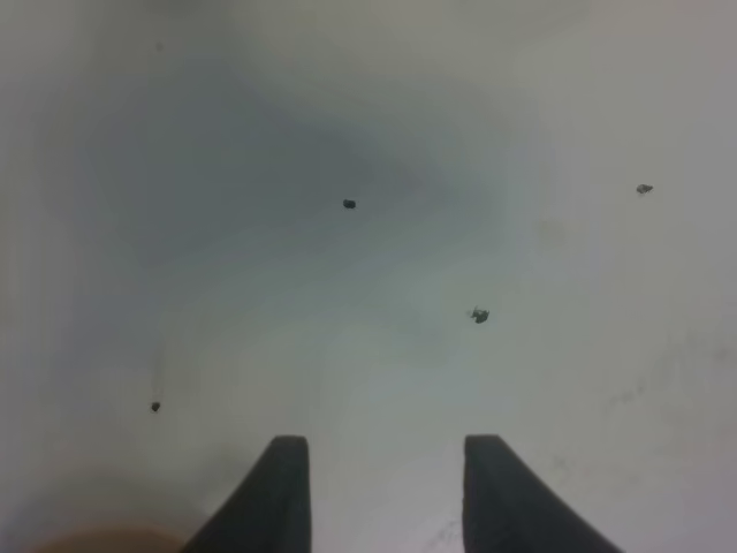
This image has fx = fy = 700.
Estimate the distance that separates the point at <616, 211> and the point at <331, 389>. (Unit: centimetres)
Approx. 12.3 centimetres
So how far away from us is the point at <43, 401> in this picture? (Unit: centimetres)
Approx. 25.4 centimetres
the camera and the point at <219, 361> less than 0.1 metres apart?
No
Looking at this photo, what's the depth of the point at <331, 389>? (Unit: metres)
Approx. 0.255 metres
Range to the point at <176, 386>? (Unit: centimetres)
Approx. 25.5 centimetres
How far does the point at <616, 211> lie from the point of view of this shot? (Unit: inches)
Approx. 10.1 inches
